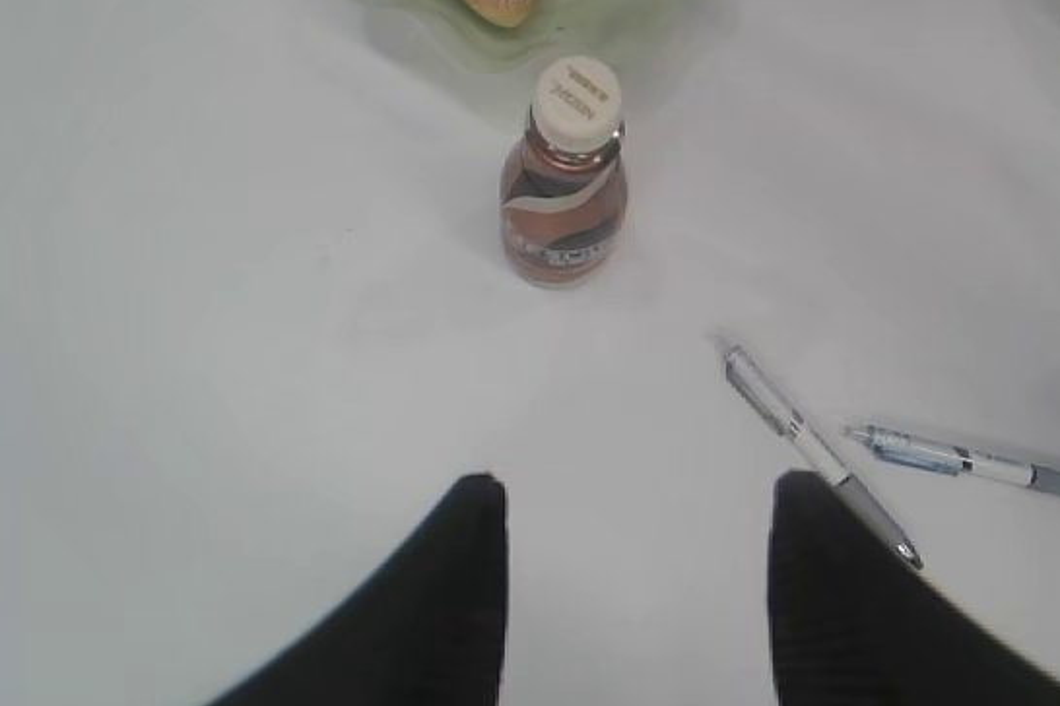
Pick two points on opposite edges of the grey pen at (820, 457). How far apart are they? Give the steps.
Physical size ≈ 14.0 cm
Endpoints: (723, 352), (921, 565)
Apparent size = √((921 - 723)² + (565 - 352)²) = 291 px
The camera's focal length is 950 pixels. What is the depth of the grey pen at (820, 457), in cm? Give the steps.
Distance = focal length × physical size / apparent size = 950 × 14.0 / 291 = 45.7 cm
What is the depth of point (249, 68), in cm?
49.5
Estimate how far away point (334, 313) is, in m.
0.468
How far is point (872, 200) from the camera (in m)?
0.517
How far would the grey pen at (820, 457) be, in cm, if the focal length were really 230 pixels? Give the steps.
Distance = focal length × physical size / apparent size = 230 × 14.0 / 291 = 11.1 cm
